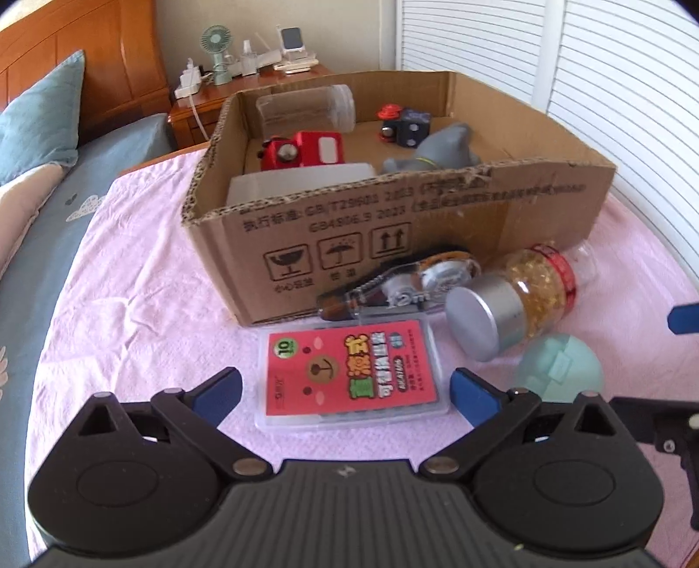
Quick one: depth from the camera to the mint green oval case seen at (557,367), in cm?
12.7 cm

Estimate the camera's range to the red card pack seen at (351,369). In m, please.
0.148 m

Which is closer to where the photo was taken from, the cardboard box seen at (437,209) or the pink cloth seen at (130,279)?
the cardboard box

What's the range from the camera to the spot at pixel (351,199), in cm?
12.7 cm

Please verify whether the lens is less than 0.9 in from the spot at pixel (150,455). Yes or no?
no

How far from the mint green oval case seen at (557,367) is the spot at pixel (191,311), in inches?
8.1 in

